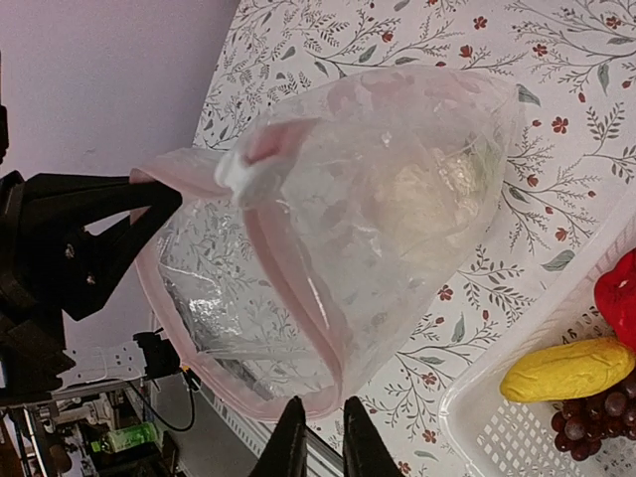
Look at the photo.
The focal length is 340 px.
How far would I have to move to get from pixel (90, 410) to pixel (331, 34) in a straight line in cm? No need to be exact.
Answer:
156 cm.
What is the Euclidean distance between pixel (424, 403) and pixel (276, 69) in cm? No need to be exact.
Answer:
51 cm.
pixel (90, 410) further from lens than pixel (75, 29)
(Y/N)
Answer:
Y.
Has pixel (276, 69) got more than 30 cm of space between it and the camera? (Y/N)
Answer:
Y.
Relative to pixel (462, 393), how far back does pixel (331, 34) sit in cm? No need to be exact.
Answer:
21 cm.
Is it the case that pixel (424, 403) is closer to the camera than pixel (510, 193)? (Y/N)
Answer:
N.
Taking depth into account, what's the distance between pixel (462, 393) and pixel (510, 193) in cm? No need to be exact.
Answer:
18 cm.
